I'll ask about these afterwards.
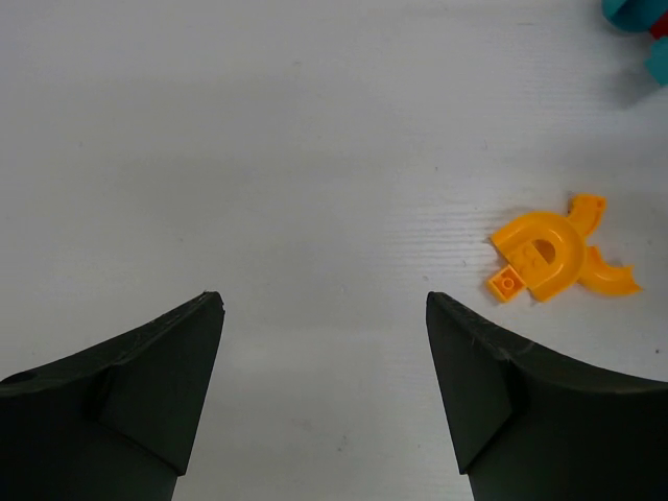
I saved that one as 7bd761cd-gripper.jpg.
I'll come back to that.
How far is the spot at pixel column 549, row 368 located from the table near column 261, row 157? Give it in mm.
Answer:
That's roughly 221 mm.
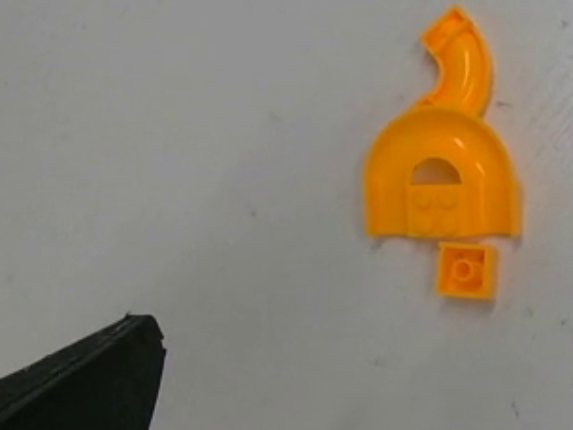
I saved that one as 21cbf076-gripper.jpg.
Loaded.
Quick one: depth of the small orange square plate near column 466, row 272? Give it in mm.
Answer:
The small orange square plate near column 466, row 272 sits about 213 mm away.
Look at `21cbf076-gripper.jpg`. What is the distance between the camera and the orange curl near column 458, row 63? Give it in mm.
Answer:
Maybe 219 mm.
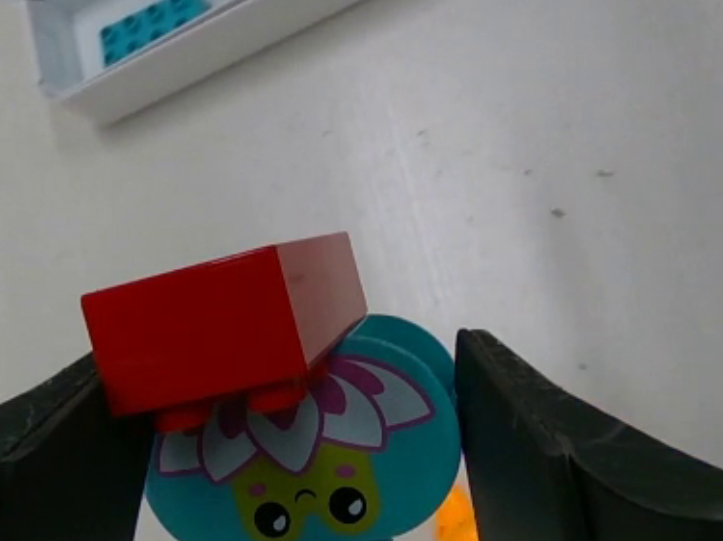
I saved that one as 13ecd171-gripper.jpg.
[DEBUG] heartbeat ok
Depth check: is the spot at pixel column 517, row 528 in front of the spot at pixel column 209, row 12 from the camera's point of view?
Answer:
yes
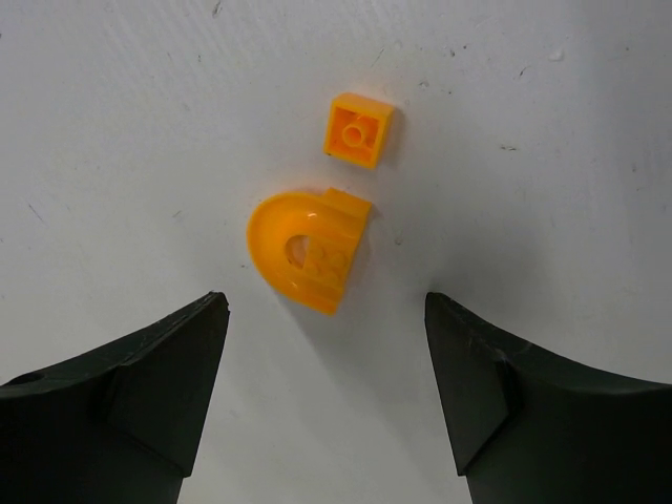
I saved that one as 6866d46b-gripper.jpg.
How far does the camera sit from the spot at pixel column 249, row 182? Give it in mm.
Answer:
The spot at pixel column 249, row 182 sits about 147 mm away.
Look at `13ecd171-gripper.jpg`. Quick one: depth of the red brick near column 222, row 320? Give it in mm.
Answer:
Roughly 110 mm from the viewpoint.
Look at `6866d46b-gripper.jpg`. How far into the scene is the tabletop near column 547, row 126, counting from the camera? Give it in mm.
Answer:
Roughly 107 mm.
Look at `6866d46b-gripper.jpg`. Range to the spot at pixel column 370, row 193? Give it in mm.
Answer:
I'd say 134 mm.
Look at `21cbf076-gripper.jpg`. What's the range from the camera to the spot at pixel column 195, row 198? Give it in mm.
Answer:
Roughly 272 mm from the viewpoint.
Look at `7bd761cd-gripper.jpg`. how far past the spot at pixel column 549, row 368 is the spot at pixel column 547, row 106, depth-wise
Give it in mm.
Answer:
About 176 mm further away.
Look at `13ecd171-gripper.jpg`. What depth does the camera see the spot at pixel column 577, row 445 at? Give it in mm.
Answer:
Close to 88 mm.
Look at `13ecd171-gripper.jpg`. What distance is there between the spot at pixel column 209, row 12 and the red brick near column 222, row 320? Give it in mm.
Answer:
They're about 308 mm apart.
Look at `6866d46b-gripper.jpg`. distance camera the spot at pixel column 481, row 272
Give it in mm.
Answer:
Roughly 136 mm.
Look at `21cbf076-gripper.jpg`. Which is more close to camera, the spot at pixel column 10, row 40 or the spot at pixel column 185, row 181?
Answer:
The spot at pixel column 185, row 181 sits closer.
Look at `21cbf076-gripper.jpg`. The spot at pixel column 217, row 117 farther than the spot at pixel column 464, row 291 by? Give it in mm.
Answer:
Roughly 59 mm.
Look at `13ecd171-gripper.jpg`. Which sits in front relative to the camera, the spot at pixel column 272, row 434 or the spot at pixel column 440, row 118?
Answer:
Pretty sure it's the spot at pixel column 272, row 434.
